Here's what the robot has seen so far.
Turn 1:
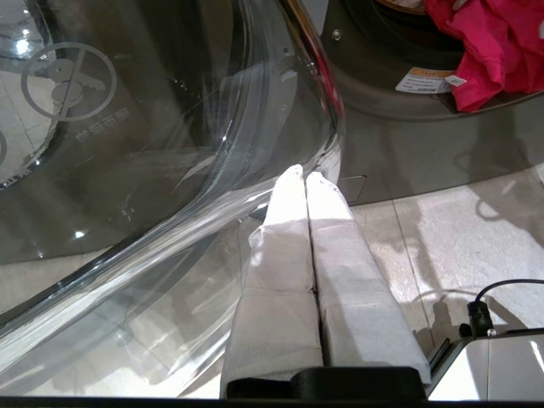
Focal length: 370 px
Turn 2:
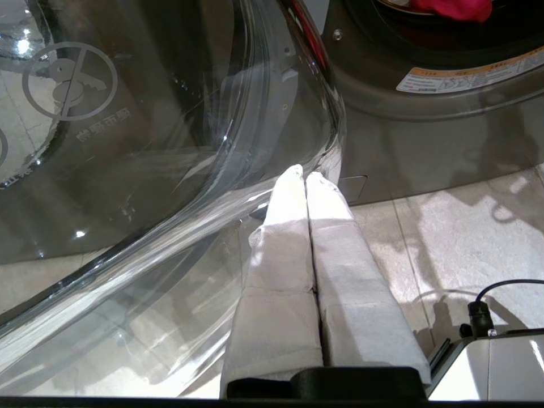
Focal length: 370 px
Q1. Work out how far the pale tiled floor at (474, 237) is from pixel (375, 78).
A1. 19 inches

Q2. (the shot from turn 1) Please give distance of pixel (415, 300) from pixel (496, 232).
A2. 10 inches

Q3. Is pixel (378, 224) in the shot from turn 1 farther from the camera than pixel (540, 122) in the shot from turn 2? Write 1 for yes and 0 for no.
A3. 1

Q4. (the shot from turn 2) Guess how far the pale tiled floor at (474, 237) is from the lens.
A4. 31 inches

